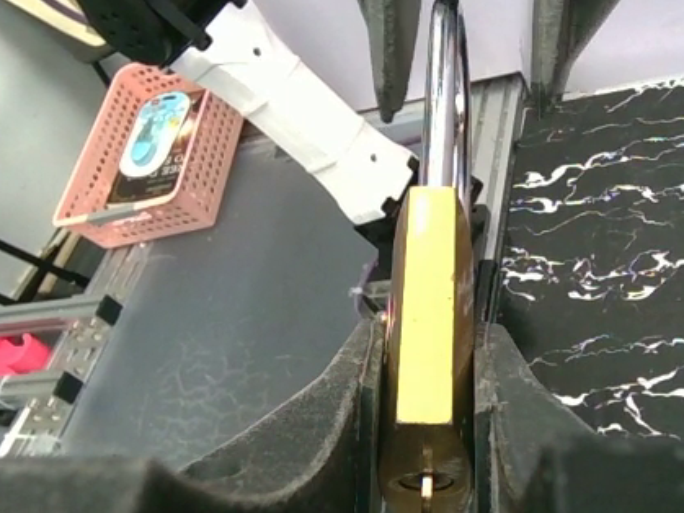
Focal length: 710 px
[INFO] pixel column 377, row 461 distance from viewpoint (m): 0.108
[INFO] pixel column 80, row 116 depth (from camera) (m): 2.832
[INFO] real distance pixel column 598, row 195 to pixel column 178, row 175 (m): 0.566
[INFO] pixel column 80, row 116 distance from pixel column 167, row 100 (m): 1.890
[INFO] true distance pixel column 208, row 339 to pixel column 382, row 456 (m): 0.749
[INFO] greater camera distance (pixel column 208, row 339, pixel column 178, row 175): pixel column 178, row 175
